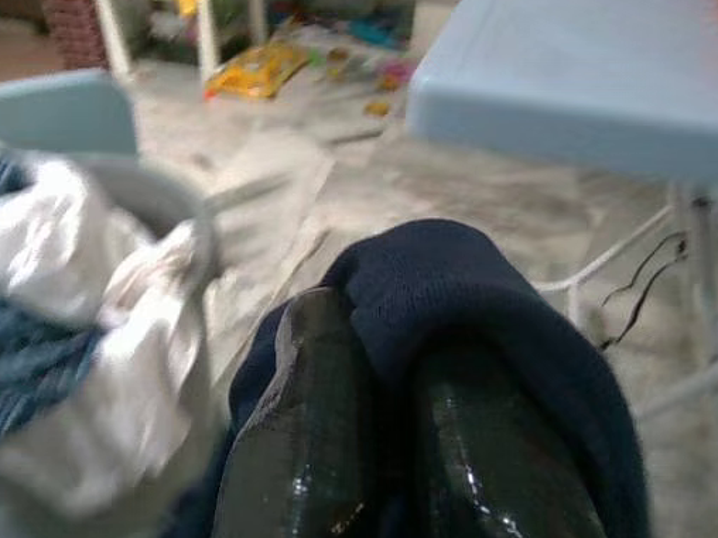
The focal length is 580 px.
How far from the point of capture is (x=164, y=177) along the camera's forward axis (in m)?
0.576

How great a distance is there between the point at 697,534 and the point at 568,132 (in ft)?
2.707

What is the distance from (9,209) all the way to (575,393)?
1.529ft

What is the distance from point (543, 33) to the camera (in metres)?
0.490

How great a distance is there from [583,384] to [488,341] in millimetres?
13

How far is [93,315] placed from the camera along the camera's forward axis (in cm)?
43.5

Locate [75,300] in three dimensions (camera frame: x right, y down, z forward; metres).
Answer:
(-0.223, 0.024, 0.436)

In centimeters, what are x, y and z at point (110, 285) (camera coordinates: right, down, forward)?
(-20.2, 1.4, 45.3)

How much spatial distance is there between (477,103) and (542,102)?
44mm

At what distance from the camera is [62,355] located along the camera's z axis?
1.182 feet

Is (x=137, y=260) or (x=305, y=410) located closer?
(x=305, y=410)

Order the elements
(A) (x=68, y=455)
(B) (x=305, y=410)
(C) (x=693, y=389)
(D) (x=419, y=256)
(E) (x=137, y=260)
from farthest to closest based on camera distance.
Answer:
(C) (x=693, y=389) → (E) (x=137, y=260) → (A) (x=68, y=455) → (D) (x=419, y=256) → (B) (x=305, y=410)

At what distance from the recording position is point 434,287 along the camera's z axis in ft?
0.228

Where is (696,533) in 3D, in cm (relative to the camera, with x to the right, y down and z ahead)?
(53.6, 42.1, 90.5)

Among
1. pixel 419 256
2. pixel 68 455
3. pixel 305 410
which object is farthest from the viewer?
pixel 68 455

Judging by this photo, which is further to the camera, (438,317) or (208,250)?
(208,250)

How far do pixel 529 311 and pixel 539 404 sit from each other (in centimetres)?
1.1

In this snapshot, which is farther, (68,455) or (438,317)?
(68,455)

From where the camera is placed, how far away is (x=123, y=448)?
0.381m

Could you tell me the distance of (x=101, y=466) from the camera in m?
0.381

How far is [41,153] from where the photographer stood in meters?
0.606

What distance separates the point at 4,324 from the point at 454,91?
1.141 ft

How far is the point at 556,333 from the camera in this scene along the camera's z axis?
0.070 m
